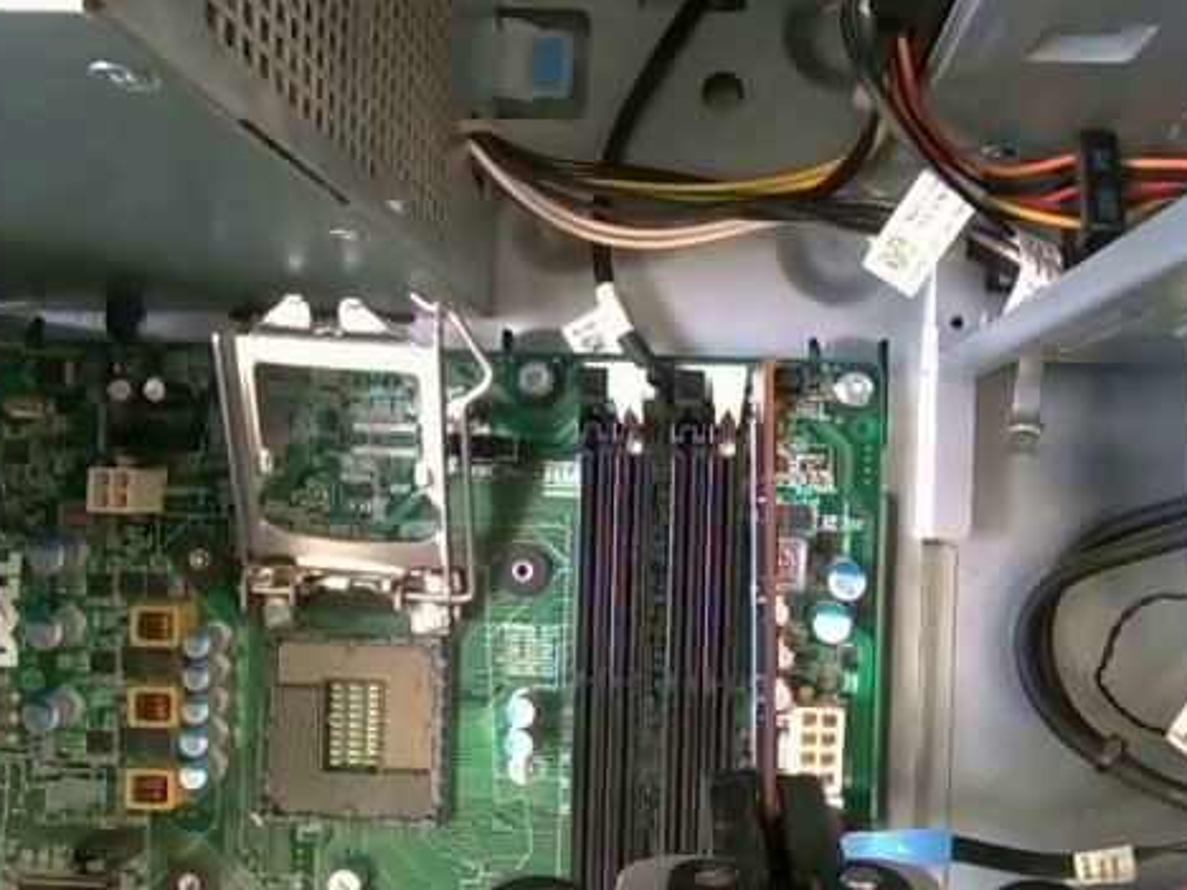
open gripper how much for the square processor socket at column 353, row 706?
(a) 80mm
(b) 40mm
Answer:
b
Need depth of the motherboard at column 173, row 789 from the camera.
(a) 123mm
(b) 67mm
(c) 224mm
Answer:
c
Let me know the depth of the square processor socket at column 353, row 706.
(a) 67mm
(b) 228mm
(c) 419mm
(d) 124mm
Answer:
b
